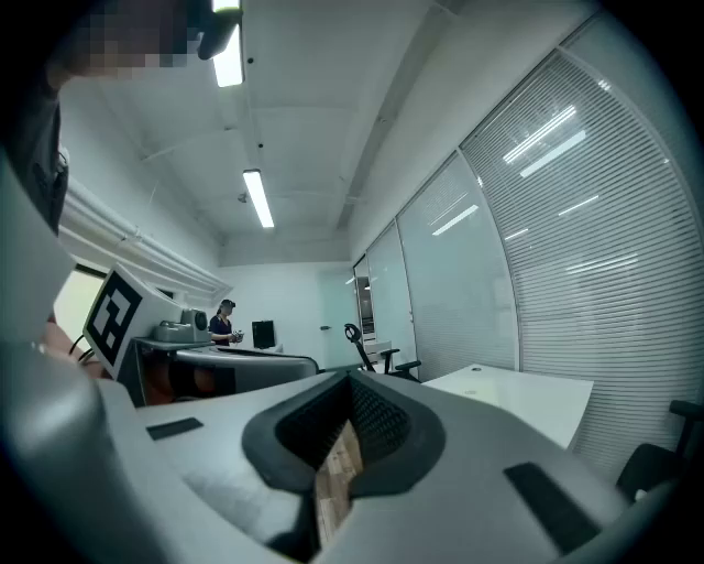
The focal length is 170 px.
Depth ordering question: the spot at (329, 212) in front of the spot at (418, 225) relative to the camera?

No.

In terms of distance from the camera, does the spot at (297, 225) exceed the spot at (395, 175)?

Yes.

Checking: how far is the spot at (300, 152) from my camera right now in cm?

185cm.

